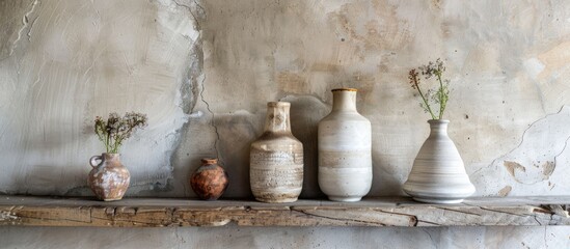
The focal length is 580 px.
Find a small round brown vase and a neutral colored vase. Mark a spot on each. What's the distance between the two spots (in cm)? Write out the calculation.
Small round brown vase: pixel (108, 176), depth ≈ 145.5 cm
Neutral colored vase: pixel (345, 149), depth ≈ 147.4 cm
Gap in the image plane ≈ 59.8 cm
Depth gap = 147.4 − 145.5 = 1.9 cm
Straight-line distance = √(gap in the image plane² + depth gap²) = √(59.8² + 1.9²) = 59.8 cm
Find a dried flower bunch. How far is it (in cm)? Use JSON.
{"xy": [432, 93], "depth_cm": 158.6}
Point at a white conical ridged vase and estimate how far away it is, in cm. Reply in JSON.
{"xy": [438, 170], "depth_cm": 144.3}
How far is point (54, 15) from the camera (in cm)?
161.5
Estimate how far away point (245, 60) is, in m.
1.606
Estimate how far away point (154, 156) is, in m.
1.589
